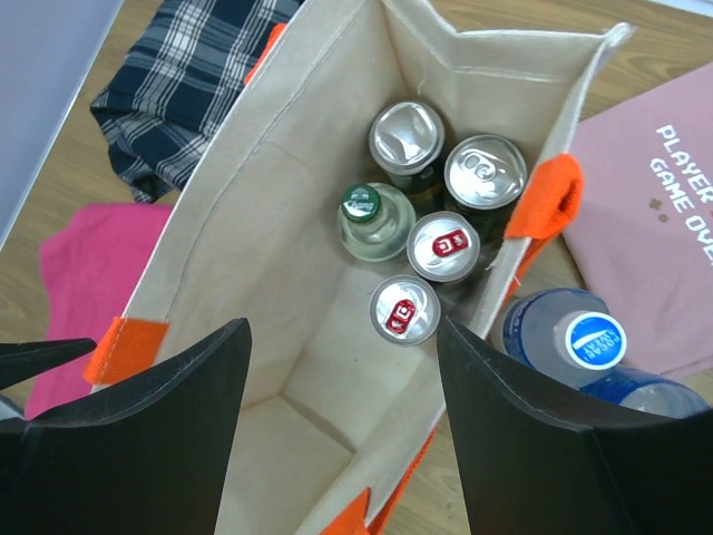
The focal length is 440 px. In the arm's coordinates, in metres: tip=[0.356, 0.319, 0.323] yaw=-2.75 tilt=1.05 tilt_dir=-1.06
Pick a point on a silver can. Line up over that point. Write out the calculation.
Silver can: pixel (404, 309)
Where the gripper would land: (401, 334)
Gap right in the image ≈ 0.003 m
Gap up in the image ≈ 0.018 m
Image right, in the arm's axes = (cos(yaw), sin(yaw)) = (cos(-2.75), sin(-2.75)) = (-0.924, -0.382)
Image up, in the arm's axes = (-sin(yaw), cos(yaw)) = (0.382, -0.924)
Move = gap right × image right + gap up × image up = 0.003 × (-0.924, -0.382) + 0.018 × (0.382, -0.924) = (0.004, -0.018) m
New position = tip + move = (0.356, 0.319) + (0.004, -0.018) = (0.360, 0.301) m
Length of the move = √(0.004² + (-0.018)²) = 0.018 m
Already lined up (within 0.02 m)? 0.018 < 0.02, so yes
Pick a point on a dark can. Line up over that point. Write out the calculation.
Dark can: pixel (407, 136)
Where the gripper would land: (401, 334)
Gap right in the image ≈ 0.011 m
Gap up in the image ≈ 0.139 m
Image right, in the arm's axes = (cos(yaw), sin(yaw)) = (cos(-2.75), sin(-2.75)) = (-0.924, -0.382)
Image up, in the arm's axes = (-sin(yaw), cos(yaw)) = (0.382, -0.924)
Move = gap right × image right + gap up × image up = 0.011 × (-0.924, -0.382) + 0.139 × (0.382, -0.924) = (0.043, -0.133) m
New position = tip + move = (0.356, 0.319) + (0.043, -0.133) = (0.399, 0.186) m
Length of the move = √(0.043² + (-0.133)²) = 0.140 m
Already lined up (within 0.02 m)? 0.140 ≥ 0.02, so no
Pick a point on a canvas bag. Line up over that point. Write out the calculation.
Canvas bag: pixel (342, 406)
Where the gripper would land: (401, 334)
Gap right in the image ≈ -0.078 m
Gap up in the image ≈ -0.069 m
Image right, in the arm's axes = (cos(yaw), sin(yaw)) = (cos(-2.75), sin(-2.75)) = (-0.924, -0.382)
Image up, in the arm's axes = (-sin(yaw), cos(yaw)) = (0.382, -0.924)
Move = gap right × image right + gap up × image up = -0.078 × (-0.924, -0.382) + (-0.069) × (0.382, -0.924) = (0.046, 0.094) m
New position = tip + move = (0.356, 0.319) + (0.046, 0.094) = (0.402, 0.413) m
Length of the move = √(0.046² + 0.094²) = 0.105 m
Already lined up (within 0.02 m)? 0.105 ≥ 0.02, so no
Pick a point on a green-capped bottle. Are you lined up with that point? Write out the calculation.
Green-capped bottle: pixel (377, 216)
Where the gripper would land: (401, 334)
Gap right in the image ≈ -0.011 m
Gap up in the image ≈ 0.079 m
Image right, in the arm's axes = (cos(yaw), sin(yaw)) = (cos(-2.75), sin(-2.75)) = (-0.924, -0.382)
Image up, in the arm's axes = (-sin(yaw), cos(yaw)) = (0.382, -0.924)
Move = gap right × image right + gap up × image up = -0.011 × (-0.924, -0.382) + 0.079 × (0.382, -0.924) = (0.040, -0.069) m
New position = tip + move = (0.356, 0.319) + (0.040, -0.069) = (0.396, 0.250) m
Length of the move = √(0.040² + (-0.069)²) = 0.080 m
Lined up (within 0.02 m)? 0.080 ≥ 0.02, so no
